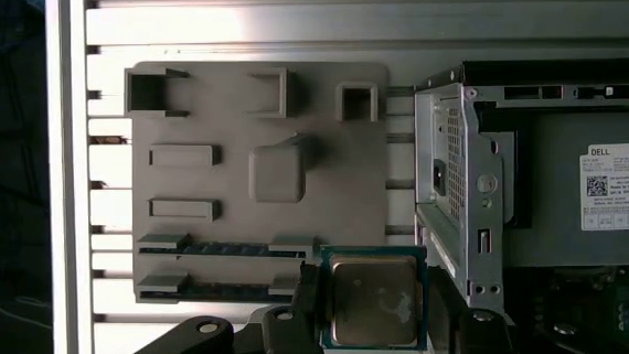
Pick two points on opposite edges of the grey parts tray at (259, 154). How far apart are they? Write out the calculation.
True size ~ 21.6 cm
Edges: (134, 177), (386, 171)
Size in the image = sqrt((386 - 134)**2 + (177 - 171)**2) = 252 px
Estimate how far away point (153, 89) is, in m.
0.366
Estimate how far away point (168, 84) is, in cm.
37.3
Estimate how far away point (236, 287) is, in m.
0.372
